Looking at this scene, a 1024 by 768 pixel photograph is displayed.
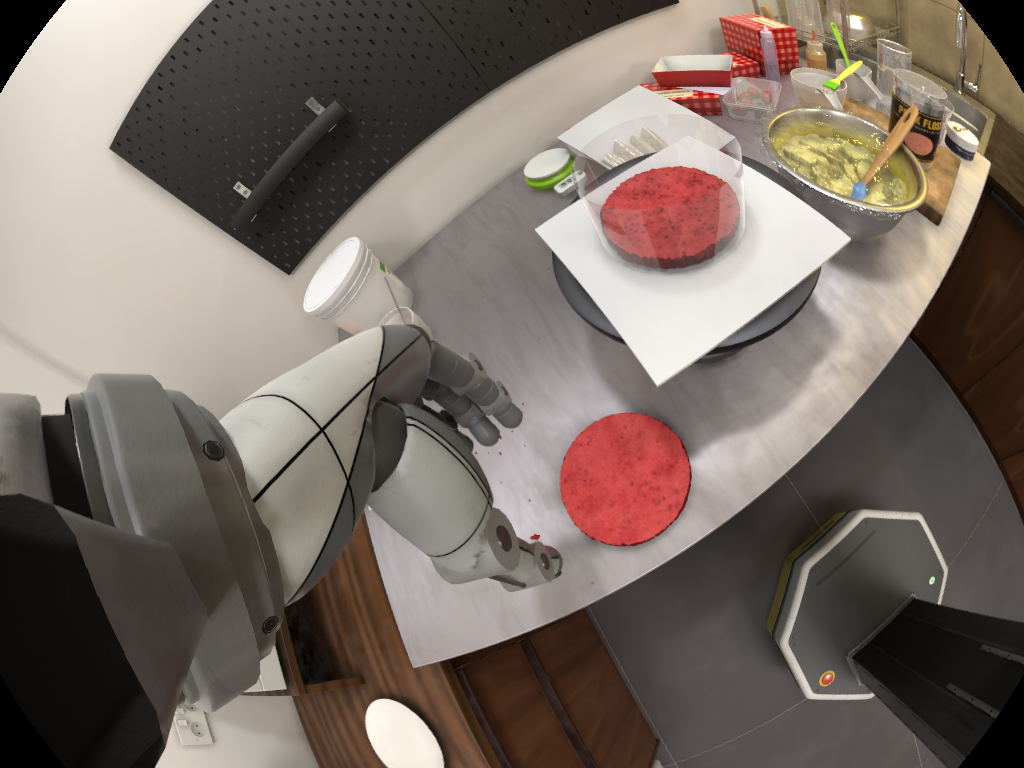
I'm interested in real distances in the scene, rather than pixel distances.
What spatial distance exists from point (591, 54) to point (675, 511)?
0.918 meters

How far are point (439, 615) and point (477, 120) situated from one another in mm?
908

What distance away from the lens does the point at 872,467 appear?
2.340 ft

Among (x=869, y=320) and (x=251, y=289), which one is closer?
(x=869, y=320)

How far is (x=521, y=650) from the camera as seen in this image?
64.5cm

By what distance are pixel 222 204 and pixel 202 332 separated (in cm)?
35.3

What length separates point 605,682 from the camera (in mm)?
773

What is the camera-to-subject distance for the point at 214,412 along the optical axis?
32.80 inches

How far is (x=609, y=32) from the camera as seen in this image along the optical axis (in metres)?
0.510

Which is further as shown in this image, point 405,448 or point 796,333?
point 796,333

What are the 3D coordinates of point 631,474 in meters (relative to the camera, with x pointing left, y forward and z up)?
(-0.127, 0.356, -0.097)

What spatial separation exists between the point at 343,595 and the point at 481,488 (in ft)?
2.415

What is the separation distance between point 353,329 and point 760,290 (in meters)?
0.656

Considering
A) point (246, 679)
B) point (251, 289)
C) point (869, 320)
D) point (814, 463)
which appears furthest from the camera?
point (814, 463)

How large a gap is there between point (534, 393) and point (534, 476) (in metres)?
0.112

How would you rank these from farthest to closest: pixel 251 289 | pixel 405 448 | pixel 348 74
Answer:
pixel 251 289
pixel 348 74
pixel 405 448

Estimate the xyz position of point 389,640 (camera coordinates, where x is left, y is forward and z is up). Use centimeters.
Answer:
(22.4, 50.4, -46.9)

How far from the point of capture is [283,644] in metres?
0.416

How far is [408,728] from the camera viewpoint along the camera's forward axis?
1.320 feet

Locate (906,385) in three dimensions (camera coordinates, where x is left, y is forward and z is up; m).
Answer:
(-1.420, 0.702, -0.005)

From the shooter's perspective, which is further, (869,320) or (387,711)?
(387,711)

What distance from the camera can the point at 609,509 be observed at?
0.353 metres

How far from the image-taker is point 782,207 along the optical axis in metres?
0.247
